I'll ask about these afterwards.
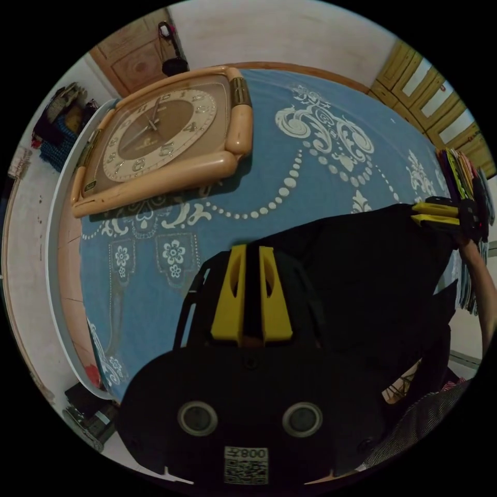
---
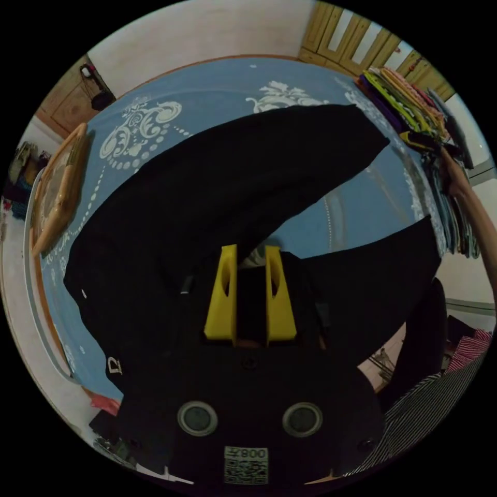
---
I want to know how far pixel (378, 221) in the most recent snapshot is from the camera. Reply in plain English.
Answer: I'd say 251 mm.
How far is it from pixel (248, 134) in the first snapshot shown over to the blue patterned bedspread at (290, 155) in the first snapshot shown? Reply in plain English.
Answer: Around 109 mm.
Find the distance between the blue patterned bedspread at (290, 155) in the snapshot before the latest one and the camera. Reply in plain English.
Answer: It's 250 mm away.
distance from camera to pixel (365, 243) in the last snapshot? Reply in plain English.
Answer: Pixel (365, 243) in the last snapshot sits about 243 mm away.
